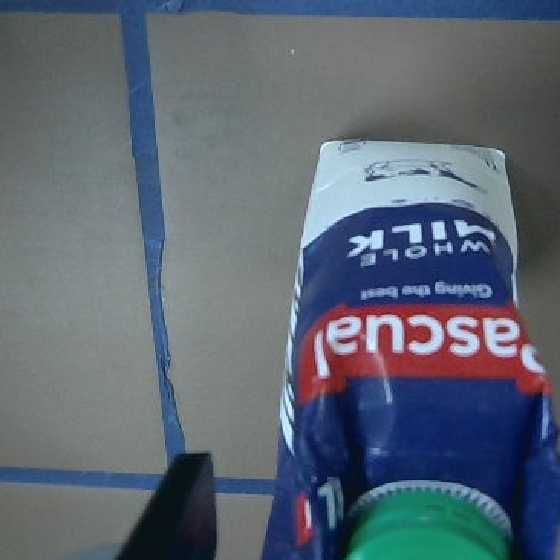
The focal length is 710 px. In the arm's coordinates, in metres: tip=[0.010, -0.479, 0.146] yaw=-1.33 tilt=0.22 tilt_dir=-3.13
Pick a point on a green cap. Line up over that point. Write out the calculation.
Green cap: at (427, 533)
Going straight down, the gripper lands at: (418, 230)
Offset right in the picture ~ -0.001 m
Offset up in the picture ~ 0.016 m, after correcting for the viewing angle (in raw pixels, the point is below the landing spot)
Picture right, in the arm's axes = (cos(yaw), sin(yaw)) = (cos(-1.33), sin(-1.33)) = (0.238, -0.971)
Picture up, in the arm's axes = (-sin(yaw), cos(yaw)) = (0.971, 0.238)
Move = offset right * picture right + offset up * picture up = -0.001 * (0.238, -0.971) + 0.016 * (0.971, 0.238) = (0.015, 0.005) m
Target = tip + move = (0.010, -0.479) + (0.015, 0.005) = (0.025, -0.474) m
Distance to move = sqrt(0.015**2 + 0.005**2) = 0.016 m
Already lined up (within 0.02 m)? 0.016 < 0.02, so yes
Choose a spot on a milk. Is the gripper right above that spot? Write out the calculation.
Milk: at (409, 300)
Going straight down, the gripper lands at: (418, 230)
Offset right in the picture ~ -0.004 m
Offset up in the picture ~ 0.043 m, after correcting for the viewing angle (in raw pixels, the point is below the landing spot)
Picture right, in the arm's axes = (cos(yaw), sin(yaw)) = (cos(-1.33), sin(-1.33)) = (0.238, -0.971)
Picture up, in the arm's axes = (-sin(yaw), cos(yaw)) = (0.971, 0.238)
Move = offset right * picture right + offset up * picture up = -0.004 * (0.238, -0.971) + 0.043 * (0.971, 0.238) = (0.041, 0.014) m
Target = tip + move = (0.010, -0.479) + (0.041, 0.014) = (0.051, -0.465) m
Distance to move = sqrt(0.041**2 + 0.014**2) = 0.043 m
Lined up (within 0.02 m)? 0.043 >= 0.02, so no
